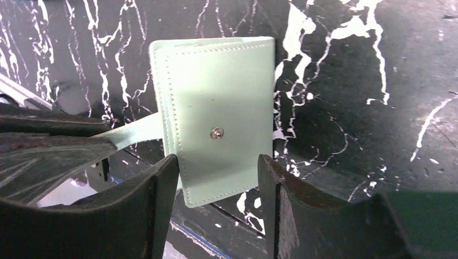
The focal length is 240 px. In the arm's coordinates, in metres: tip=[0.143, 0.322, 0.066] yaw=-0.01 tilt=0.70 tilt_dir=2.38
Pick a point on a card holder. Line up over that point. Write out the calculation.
Card holder: at (214, 72)
Spot straight below the gripper: (222, 155)
Error right in the picture ≈ -0.005 m
Error up in the picture ≈ 0.054 m
Picture right, in the arm's axes = (cos(yaw), sin(yaw)) = (cos(-0.01), sin(-0.01)) = (1.000, -0.010)
Picture up, in the arm's axes = (-sin(yaw), cos(yaw)) = (0.010, 1.000)
Move = error right × picture right + error up × picture up = -0.005 × (1.000, -0.010) + 0.054 × (0.010, 1.000) = (-0.004, 0.054) m
Goal = tip + move = (0.143, 0.322) + (-0.004, 0.054) = (0.139, 0.376) m
Length of the move = √((-0.004)² + 0.054²) = 0.054 m
Lined up to begin with (within 0.02 m)? 0.054 ≥ 0.02, so no
